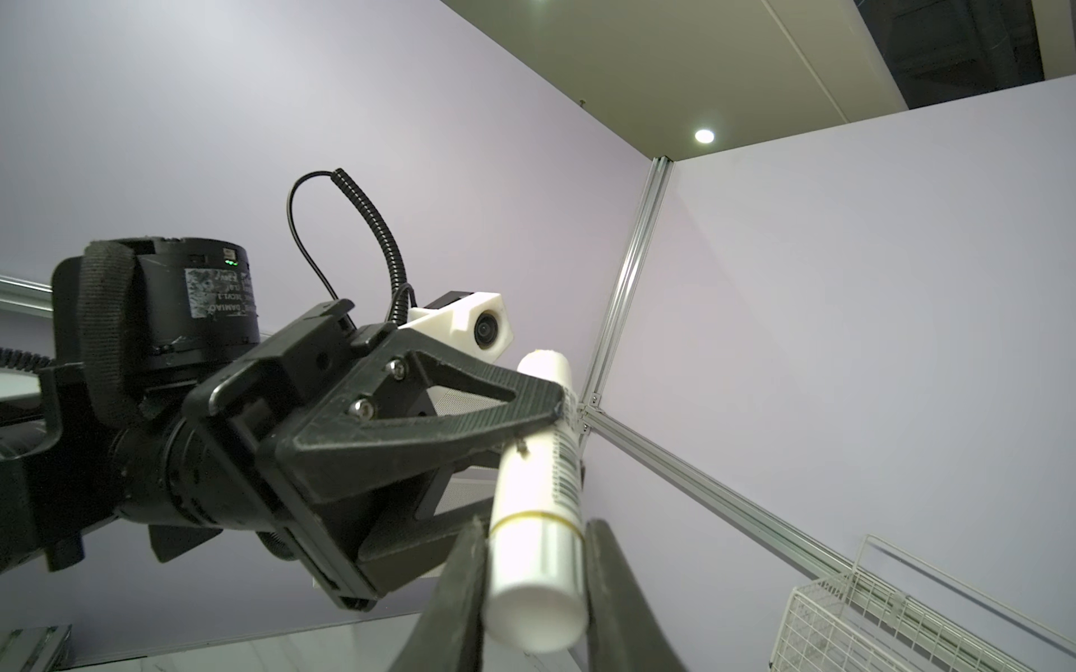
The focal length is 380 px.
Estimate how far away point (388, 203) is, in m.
0.593
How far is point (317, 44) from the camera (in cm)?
51.9
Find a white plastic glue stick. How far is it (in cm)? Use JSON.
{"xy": [536, 617], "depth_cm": 8.0}
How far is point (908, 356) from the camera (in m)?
0.440
